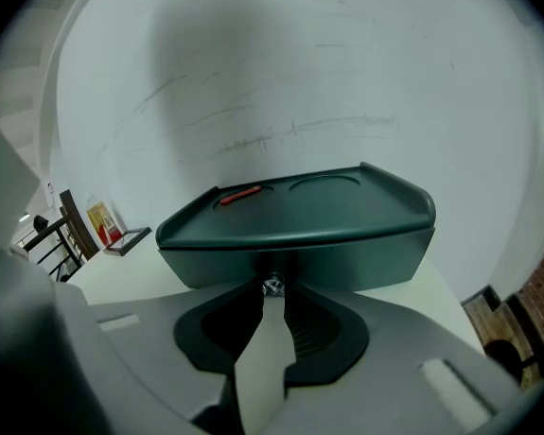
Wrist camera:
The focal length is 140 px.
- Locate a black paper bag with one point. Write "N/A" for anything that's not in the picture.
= N/A
- Where in the image can you see the dark green box? Write "N/A" for anything that's not in the picture.
= (294, 223)
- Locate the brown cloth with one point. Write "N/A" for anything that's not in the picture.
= N/A
